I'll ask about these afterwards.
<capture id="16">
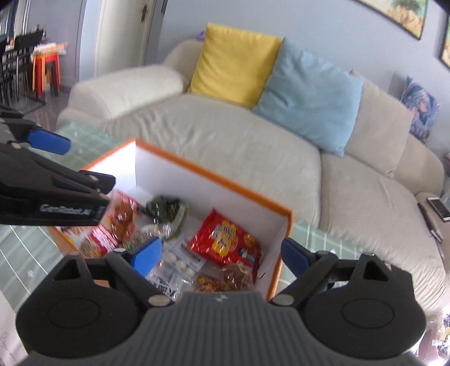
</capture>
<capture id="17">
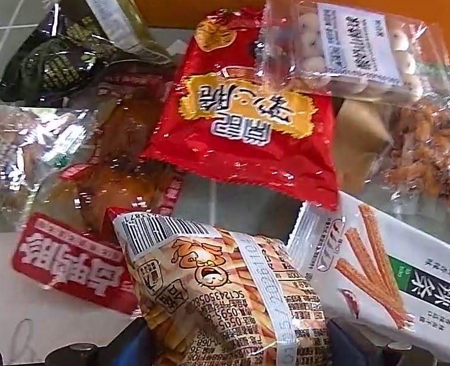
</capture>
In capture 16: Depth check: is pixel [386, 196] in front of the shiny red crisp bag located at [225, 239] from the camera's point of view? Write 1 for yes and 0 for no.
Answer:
0
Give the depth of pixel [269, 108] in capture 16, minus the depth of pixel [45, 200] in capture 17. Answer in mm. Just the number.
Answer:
670
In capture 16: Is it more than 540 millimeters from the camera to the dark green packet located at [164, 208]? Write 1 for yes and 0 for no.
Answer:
0
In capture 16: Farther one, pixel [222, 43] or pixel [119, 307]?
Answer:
pixel [222, 43]
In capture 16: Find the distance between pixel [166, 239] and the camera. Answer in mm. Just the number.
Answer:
326
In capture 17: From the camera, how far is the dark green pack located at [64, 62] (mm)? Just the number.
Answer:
215
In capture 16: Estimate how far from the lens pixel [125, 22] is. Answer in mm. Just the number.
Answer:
1697
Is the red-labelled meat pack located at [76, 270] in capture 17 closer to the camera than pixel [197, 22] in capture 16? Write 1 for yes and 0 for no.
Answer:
1
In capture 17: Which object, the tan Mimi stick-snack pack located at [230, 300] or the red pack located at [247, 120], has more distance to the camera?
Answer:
red pack
